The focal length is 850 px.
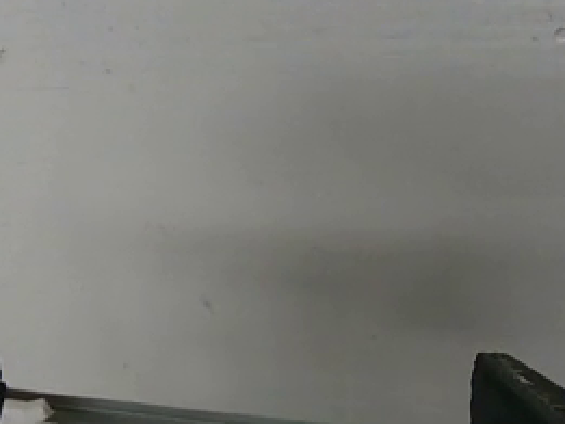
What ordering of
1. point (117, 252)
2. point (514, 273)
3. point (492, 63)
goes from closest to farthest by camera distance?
point (492, 63) → point (514, 273) → point (117, 252)

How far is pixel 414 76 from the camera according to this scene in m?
0.237

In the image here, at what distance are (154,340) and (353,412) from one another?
2.97 inches

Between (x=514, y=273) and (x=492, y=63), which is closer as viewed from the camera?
(x=492, y=63)

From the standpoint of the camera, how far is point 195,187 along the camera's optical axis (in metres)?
0.272

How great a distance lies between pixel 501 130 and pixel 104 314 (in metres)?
0.154

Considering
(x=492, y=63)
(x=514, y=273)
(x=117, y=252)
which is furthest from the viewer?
(x=117, y=252)

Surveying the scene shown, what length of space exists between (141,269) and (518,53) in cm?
14.2

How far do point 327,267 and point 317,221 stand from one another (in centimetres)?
1.6

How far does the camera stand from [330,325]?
0.911 ft

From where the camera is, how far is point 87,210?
28.9cm

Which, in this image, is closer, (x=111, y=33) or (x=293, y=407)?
(x=111, y=33)

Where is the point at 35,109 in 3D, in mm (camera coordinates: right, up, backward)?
(-81, 33, -279)

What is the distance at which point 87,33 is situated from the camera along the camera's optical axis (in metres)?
0.262

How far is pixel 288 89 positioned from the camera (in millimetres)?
249

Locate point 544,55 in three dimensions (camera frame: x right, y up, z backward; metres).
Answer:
(0.068, 0.040, -0.224)

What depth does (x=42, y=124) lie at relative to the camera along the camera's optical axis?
28.1 cm

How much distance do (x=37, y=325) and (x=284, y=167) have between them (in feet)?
0.405

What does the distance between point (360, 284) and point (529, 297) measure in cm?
5.1

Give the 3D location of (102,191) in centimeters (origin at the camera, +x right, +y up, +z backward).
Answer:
(-6.0, 0.7, -28.4)

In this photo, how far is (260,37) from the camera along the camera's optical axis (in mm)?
246

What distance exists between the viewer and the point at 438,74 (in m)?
0.235

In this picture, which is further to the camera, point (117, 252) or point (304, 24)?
point (117, 252)
